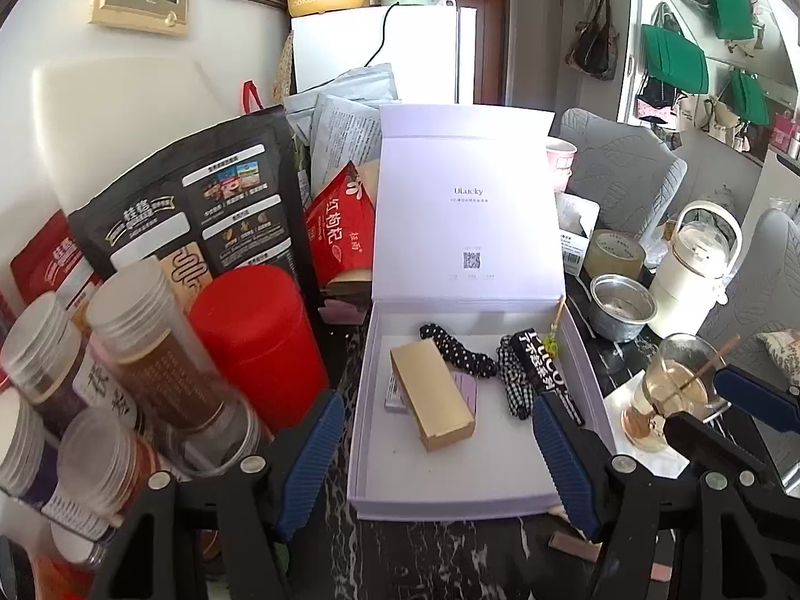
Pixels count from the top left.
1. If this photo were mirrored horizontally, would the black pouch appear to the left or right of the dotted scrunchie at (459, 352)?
right
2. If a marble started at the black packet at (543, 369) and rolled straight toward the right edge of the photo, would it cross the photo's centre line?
no
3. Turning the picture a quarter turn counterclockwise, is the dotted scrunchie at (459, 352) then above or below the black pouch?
above
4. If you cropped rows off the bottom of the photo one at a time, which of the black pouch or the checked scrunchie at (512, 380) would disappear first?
the checked scrunchie
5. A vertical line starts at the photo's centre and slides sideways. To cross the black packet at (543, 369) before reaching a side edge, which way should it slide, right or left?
right
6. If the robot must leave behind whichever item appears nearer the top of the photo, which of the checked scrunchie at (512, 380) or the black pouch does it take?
the checked scrunchie
